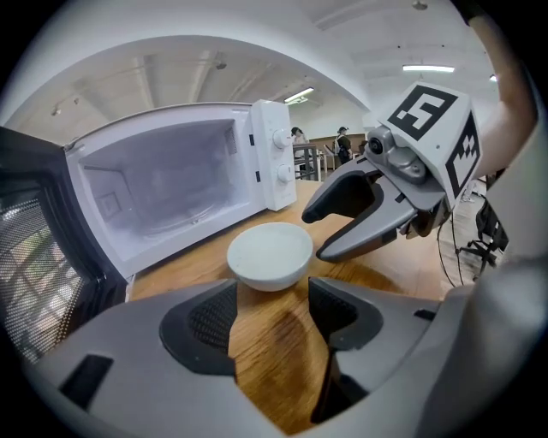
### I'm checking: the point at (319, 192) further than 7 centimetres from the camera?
Yep.

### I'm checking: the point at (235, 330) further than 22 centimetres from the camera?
Nope.

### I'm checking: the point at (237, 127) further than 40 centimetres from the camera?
Nope.

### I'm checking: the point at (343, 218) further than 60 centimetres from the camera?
Nope.

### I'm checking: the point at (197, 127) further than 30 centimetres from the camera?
Nope.

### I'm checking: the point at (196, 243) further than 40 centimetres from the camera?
Nope.

